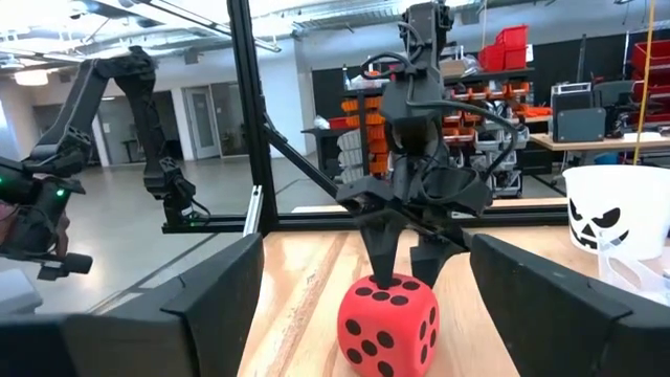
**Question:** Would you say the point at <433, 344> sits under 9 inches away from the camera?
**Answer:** No

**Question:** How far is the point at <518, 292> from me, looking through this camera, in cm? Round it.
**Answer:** 8 centimeters

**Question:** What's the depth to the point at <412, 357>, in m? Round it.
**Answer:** 0.29 meters

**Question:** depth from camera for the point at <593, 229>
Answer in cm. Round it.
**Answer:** 50 centimeters

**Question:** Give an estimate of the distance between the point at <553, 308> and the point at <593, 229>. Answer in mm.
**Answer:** 550 millimeters

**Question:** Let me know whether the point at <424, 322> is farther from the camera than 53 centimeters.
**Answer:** No

